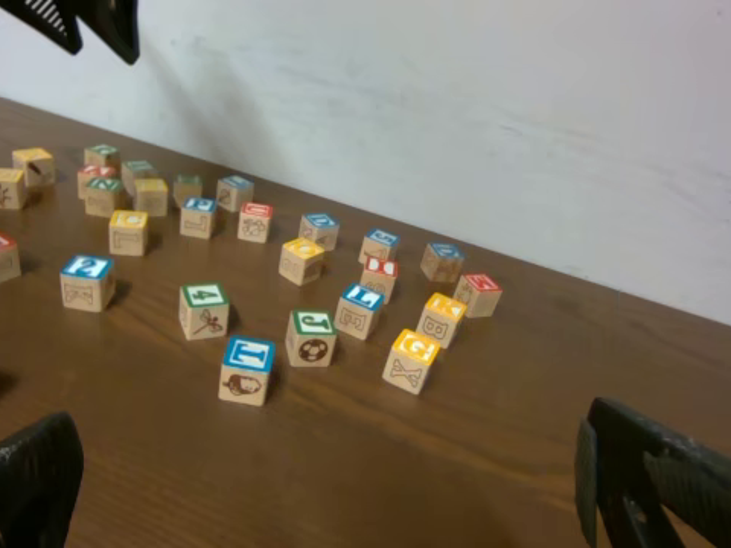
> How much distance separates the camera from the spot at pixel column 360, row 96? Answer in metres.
0.59 metres from the camera.
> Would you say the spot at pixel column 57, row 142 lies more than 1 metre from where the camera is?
Nope.
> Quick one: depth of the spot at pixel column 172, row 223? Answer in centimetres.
It's roughly 50 centimetres from the lens.
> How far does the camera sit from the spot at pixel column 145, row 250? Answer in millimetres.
Looks like 437 millimetres.
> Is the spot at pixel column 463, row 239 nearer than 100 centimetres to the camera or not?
Yep.
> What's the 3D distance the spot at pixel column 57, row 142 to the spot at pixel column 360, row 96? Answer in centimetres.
Around 40 centimetres, point to point.
